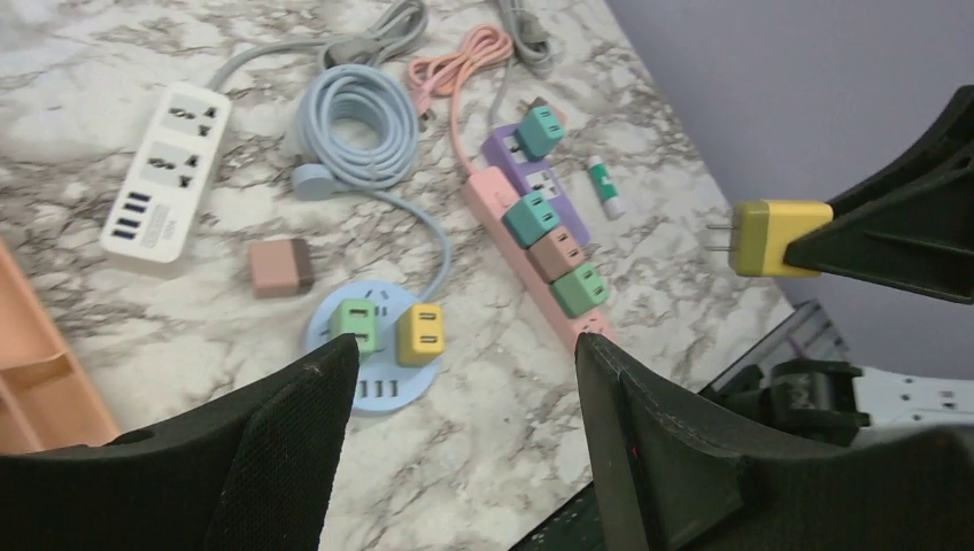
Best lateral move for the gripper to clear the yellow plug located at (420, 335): right.
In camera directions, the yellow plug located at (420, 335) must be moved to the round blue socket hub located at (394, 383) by 2 cm left, 4 cm down and 2 cm forward.
